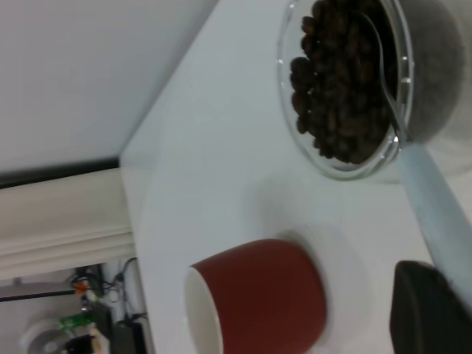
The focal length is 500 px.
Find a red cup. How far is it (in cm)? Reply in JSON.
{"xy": [255, 300], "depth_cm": 34.6}
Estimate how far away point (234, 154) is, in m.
0.486
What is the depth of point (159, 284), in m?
0.807
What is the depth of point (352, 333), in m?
0.352
